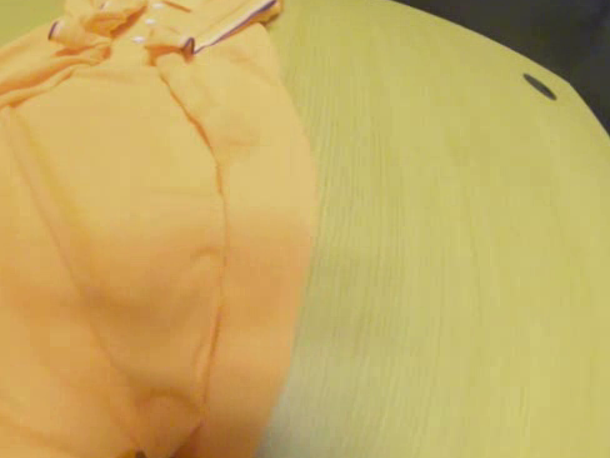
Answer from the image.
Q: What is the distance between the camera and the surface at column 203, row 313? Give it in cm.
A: 14cm
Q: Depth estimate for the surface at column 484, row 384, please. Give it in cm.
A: 16cm
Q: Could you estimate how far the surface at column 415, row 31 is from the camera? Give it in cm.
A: 42cm
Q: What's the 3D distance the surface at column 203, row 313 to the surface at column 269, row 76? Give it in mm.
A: 185mm
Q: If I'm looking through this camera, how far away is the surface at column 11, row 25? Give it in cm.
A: 28cm
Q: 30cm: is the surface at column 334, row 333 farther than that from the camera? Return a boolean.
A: false
